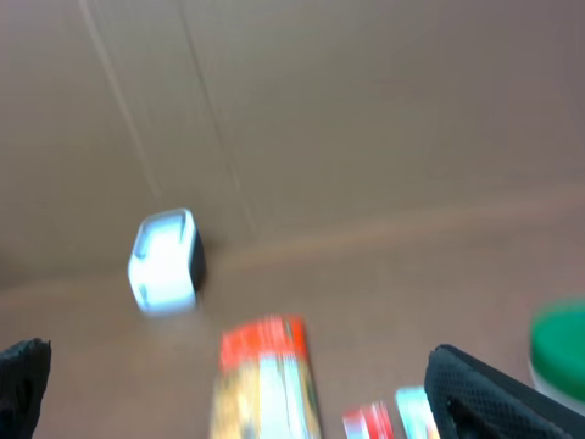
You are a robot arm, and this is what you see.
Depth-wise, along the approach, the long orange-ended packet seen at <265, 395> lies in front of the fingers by 15.0 cm.
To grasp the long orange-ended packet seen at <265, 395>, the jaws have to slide right.
